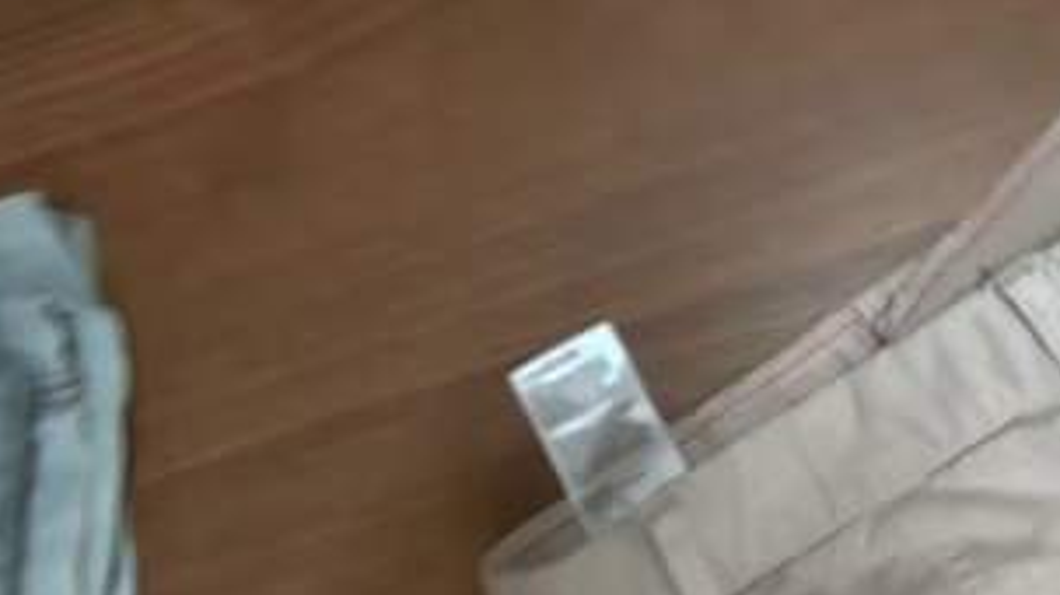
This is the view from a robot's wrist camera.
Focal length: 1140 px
the small white label camera distance - 36.8 centimetres
the small white label width - 3.6 centimetres
the small white label length - 5.7 centimetres
